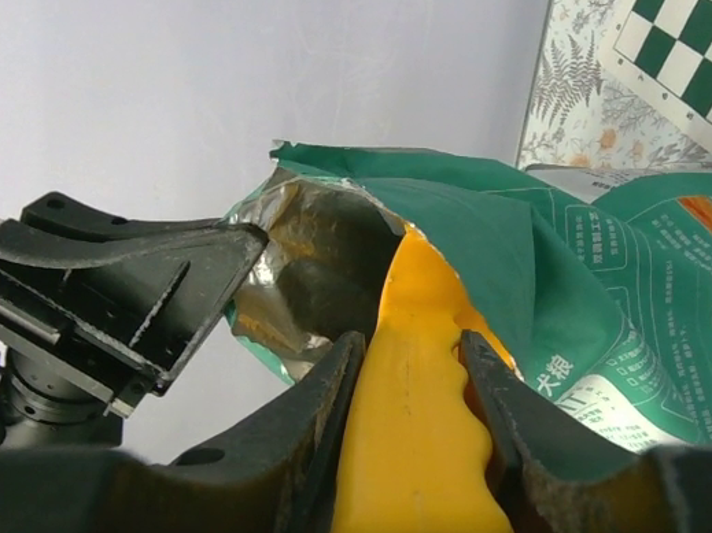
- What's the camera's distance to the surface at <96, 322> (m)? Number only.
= 0.269
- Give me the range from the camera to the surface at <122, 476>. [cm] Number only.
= 3.8
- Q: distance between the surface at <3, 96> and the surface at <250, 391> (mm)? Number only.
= 448
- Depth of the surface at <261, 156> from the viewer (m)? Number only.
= 0.725
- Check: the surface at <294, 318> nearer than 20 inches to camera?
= Yes
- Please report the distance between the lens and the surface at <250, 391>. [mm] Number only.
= 830
